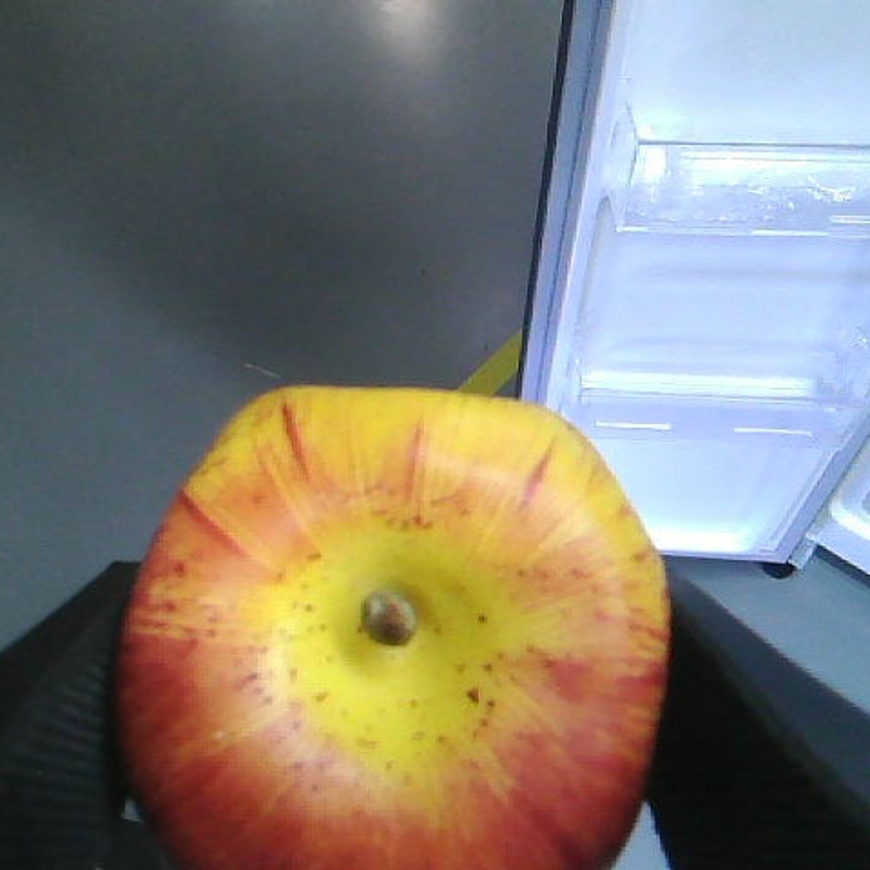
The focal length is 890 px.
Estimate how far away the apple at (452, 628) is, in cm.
9.8
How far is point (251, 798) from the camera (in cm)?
9.0
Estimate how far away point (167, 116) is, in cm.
201.7
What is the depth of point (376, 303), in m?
1.630
